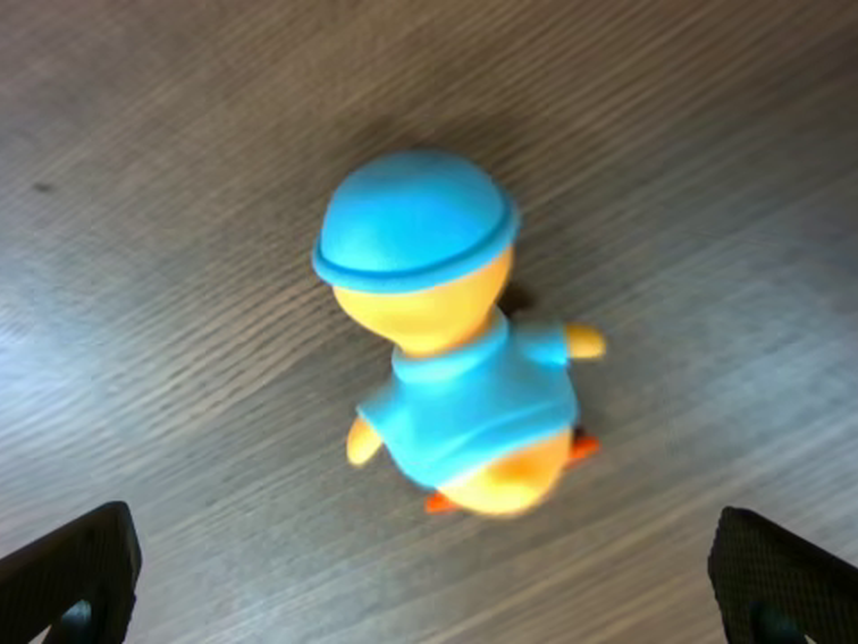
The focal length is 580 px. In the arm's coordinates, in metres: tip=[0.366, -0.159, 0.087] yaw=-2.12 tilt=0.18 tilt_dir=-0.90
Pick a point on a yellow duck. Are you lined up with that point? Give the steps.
Yellow duck: pixel (472, 412)
Where the gripper would land: (414, 385)
Offset right in the picture ≈ 0.015 m
Offset up in the picture ≈ -0.005 m
Picture right, in the arm's axes = (cos(yaw), sin(yaw)) = (cos(-2.12), sin(-2.12)) = (-0.522, -0.853)
Picture up, in the arm's axes = (-sin(yaw), cos(yaw)) = (0.853, -0.522)
Move = offset right × picture right + offset up × picture up = 0.015 × (-0.522, -0.853) + (-0.005) × (0.853, -0.522) = (-0.012, -0.010) m
Goal = tip + move = (0.366, -0.159) + (-0.012, -0.010) = (0.354, -0.169) m
Distance to move = √((-0.012)² + (-0.010)²) = 0.016 m
Lined up (within 0.02 m)? 0.016 < 0.02, so yes
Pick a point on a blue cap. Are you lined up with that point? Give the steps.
Blue cap: pixel (420, 222)
Where the gripper would land: (414, 385)
Offset right in the picture ≈ 0.001 m
Offset up in the picture ≈ 0.045 m
Picture right, in the arm's axes = (cos(yaw), sin(yaw)) = (cos(-2.12), sin(-2.12)) = (-0.522, -0.853)
Picture up, in the arm's axes = (-sin(yaw), cos(yaw)) = (0.853, -0.522)
Move = offset right × picture right + offset up × picture up = 0.001 × (-0.522, -0.853) + 0.045 × (0.853, -0.522) = (0.038, -0.024) m
Goal = tip + move = (0.366, -0.159) + (0.038, -0.024) = (0.404, -0.183) m
Distance to move = √(0.038² + (-0.024)²) = 0.045 m
Lined up (within 0.02 m)? 0.045 ≥ 0.02, so no
